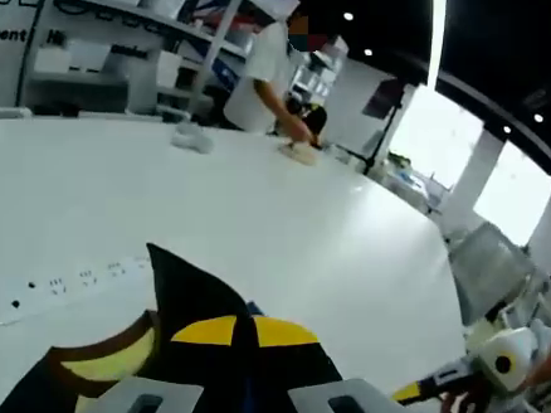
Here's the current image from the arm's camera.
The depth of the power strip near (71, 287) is 22.7 cm.
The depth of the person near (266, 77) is 119.0 cm.
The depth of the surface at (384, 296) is 52.3 cm.
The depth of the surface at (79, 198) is 35.6 cm.
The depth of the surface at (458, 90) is 417.8 cm.
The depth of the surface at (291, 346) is 8.4 cm.
